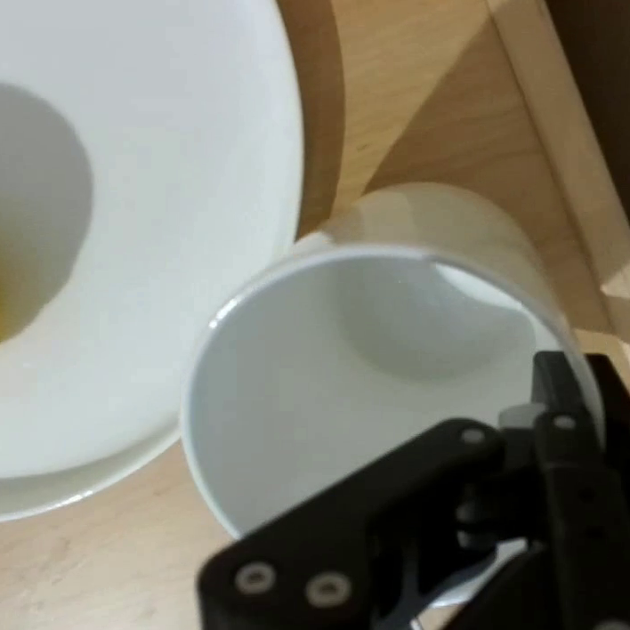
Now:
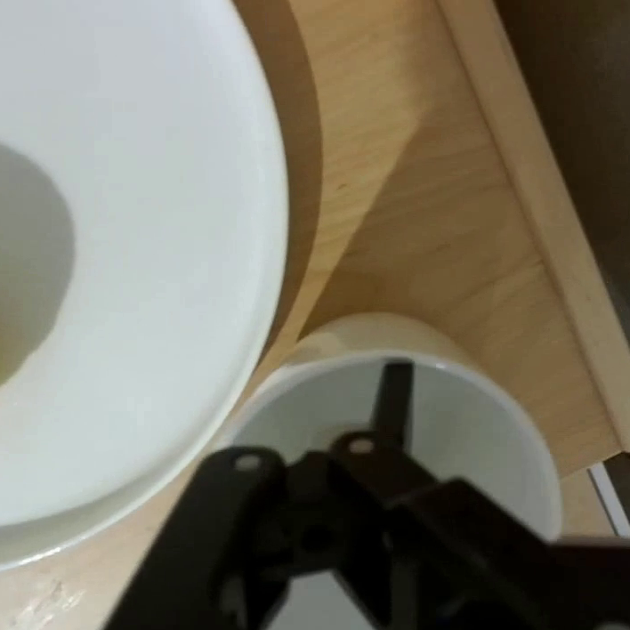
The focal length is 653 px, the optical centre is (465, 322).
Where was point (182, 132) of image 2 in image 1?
[203, 84]
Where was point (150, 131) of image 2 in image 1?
[172, 82]
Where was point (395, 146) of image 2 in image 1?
[419, 105]
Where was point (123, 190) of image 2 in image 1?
[143, 142]
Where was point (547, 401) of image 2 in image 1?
hidden
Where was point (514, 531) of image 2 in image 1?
on the gripper
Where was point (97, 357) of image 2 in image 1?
[109, 311]
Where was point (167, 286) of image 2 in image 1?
[181, 243]
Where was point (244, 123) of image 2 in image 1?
[264, 75]
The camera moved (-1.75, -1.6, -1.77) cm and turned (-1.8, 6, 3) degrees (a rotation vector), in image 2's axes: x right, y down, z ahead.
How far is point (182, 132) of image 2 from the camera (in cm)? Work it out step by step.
In image 1: (203, 84)
Lens distortion: small
With the camera's turn undone = (203, 84) rotated by (1.8, -6, -3) degrees = (102, 64)
Parallax in x = 102 - 182 = -80 px
Pixels from centre = 102 - 465 = -363 px
Depth = (focal length · move right - pixels from centre · move ahead) / parallax = (653 · (-1.75) - (-363) · (-1.77)) / (-80) = (-1142.75 - 642.51) / (-80) = -1785.26 / (-80) = 22.3 cm
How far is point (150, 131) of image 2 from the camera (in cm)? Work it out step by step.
In image 1: (172, 82)
Lens distortion: small
With the camera's turn undone = (172, 82) rotated by (1.8, -6, -3) degrees = (67, 63)
Parallax in x = 67 - 150 = -83 px
Pixels from centre = 67 - 465 = -398 px
Depth = (focal length · move right - pixels from centre · move ahead) / parallax = (653 · (-1.75) - (-398) · (-1.77)) / (-83) = (-1142.75 - 704.46) / (-83) = -1847.21 / (-83) = 22.3 cm
